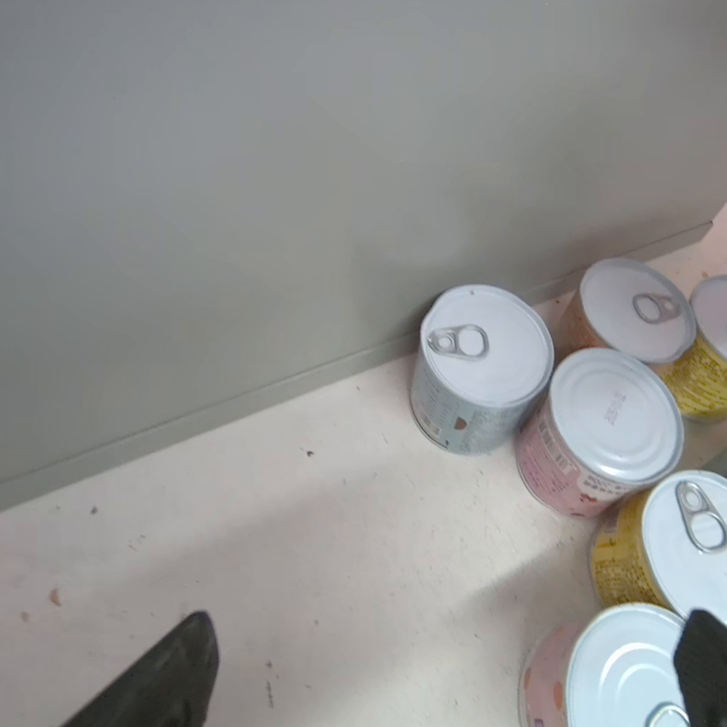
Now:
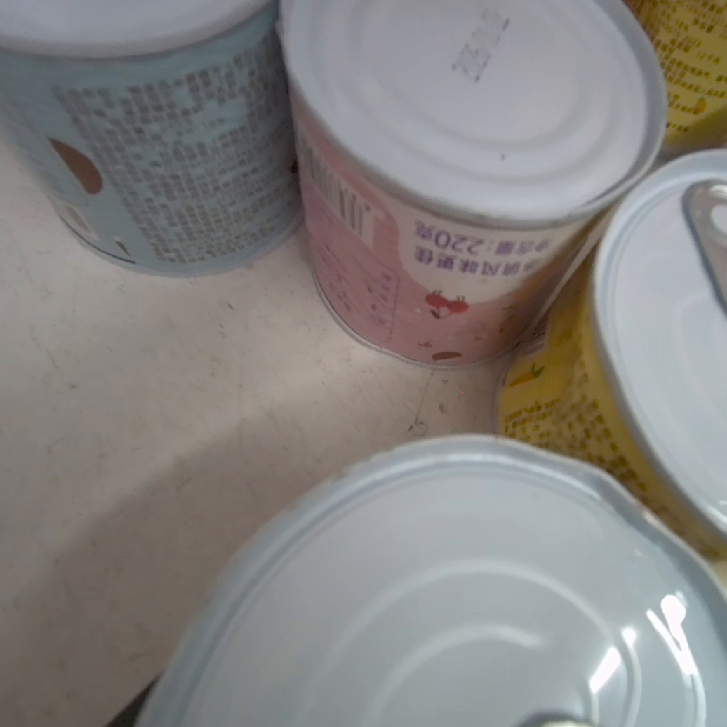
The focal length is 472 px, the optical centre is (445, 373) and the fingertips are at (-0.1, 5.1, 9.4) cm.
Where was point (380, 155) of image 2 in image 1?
[576, 448]
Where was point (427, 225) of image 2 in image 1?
[590, 475]
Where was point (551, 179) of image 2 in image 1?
[634, 466]
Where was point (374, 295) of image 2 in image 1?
[555, 486]
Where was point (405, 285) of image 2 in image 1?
[574, 488]
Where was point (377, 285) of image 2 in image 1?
[560, 484]
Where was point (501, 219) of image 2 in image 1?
[616, 479]
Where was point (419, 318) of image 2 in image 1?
[573, 499]
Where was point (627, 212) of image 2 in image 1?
[657, 490]
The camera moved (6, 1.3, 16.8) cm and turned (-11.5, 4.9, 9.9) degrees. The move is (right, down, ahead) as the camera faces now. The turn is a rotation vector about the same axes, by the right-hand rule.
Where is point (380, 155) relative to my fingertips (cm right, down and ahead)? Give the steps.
Same point in image 1: (576, 448)
Lens distortion: small, but non-square pixels can throw off triangulation
Depth: about 7.8 cm
Right of the camera: about -1.1 cm
Down from the camera: about -3.4 cm
Offset = (right, down, depth) - fingertips = (-1.1, -3.4, 7.8) - (-0.1, 5.1, 9.4) = (-1.0, -8.5, -1.6) cm
If I closed now, would that point be between the fingertips? no
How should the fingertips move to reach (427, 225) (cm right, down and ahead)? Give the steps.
Same point in image 1: (590, 475)
Lens distortion: small, but non-square pixels can throw off triangulation
Depth: about 8.2 cm
Right of the camera: about -0.3 cm
Down from the camera: about -2.4 cm
Offset = (right, down, depth) - fingertips = (-0.3, -2.4, 8.2) - (-0.1, 5.1, 9.4) = (-0.2, -7.5, -1.2) cm
If I closed now, would that point be between the fingertips? no
